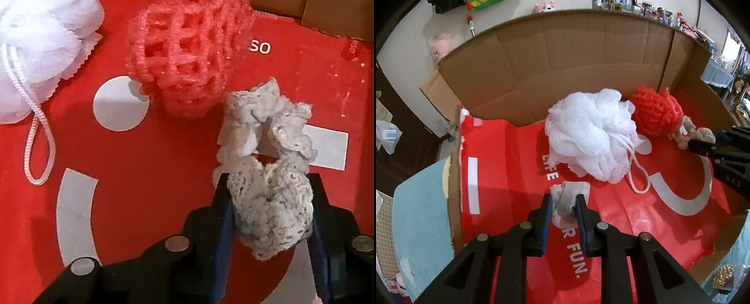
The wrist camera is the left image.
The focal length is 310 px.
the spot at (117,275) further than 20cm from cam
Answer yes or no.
no
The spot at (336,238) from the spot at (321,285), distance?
around 1.4cm
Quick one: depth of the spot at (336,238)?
around 7.7cm
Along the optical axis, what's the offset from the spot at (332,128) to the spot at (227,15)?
around -3.2cm
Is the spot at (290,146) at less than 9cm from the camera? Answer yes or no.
no
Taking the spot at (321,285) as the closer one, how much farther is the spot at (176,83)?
around 3.9cm
